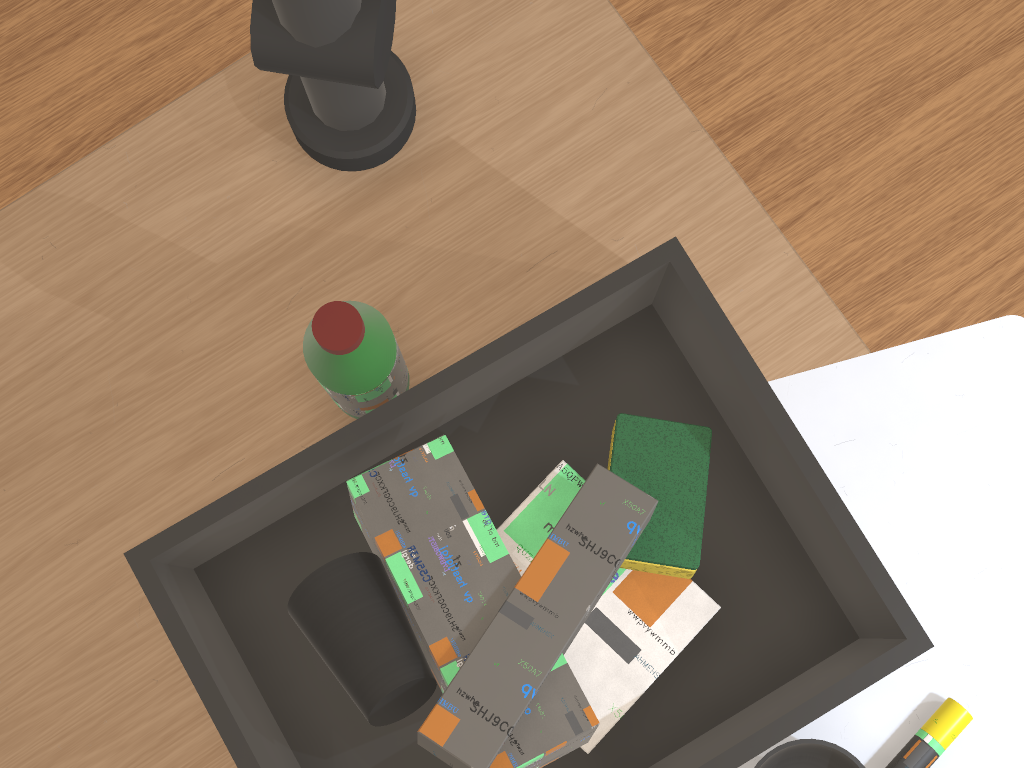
the cup width, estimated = 6 cm
depth to the bottle = 83 cm
distance between the cup at x=364, y=636 and the bottle at x=355, y=356 = 17 cm
